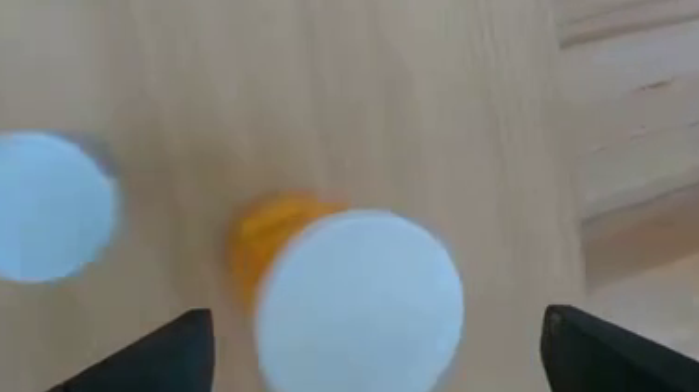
Q: How far forward must the end effector still travel before its fingertips draw level with the orange bottle @ (346, 309)?
A: approx. 0.4 in
Q: Tell me the sideways distance I'd have to cover to line up with the orange bottle @ (346, 309).
A: 0.2 in to the left
